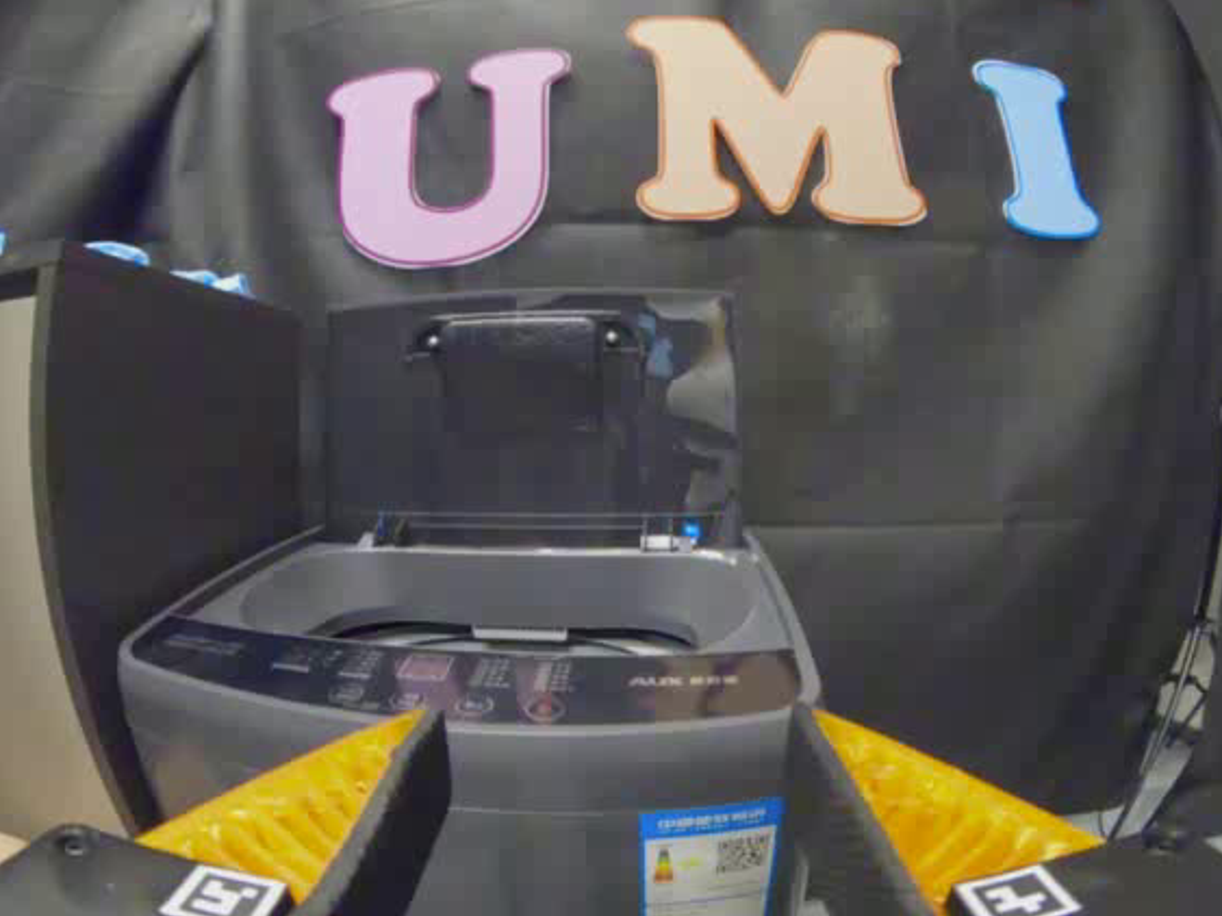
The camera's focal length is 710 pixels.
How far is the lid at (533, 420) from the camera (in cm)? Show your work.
Physical size ≈ 34.3 cm
Edge pixels: (326, 420), (734, 420)
Size in pixels = 734 − 326 = 408 px
Distance = focal length × physical size ÷ size in pixels = 710 × 34.3 ÷ 408 = 59.7 cm
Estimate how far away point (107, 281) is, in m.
0.30
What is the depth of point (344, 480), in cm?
56.9
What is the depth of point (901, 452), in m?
0.75
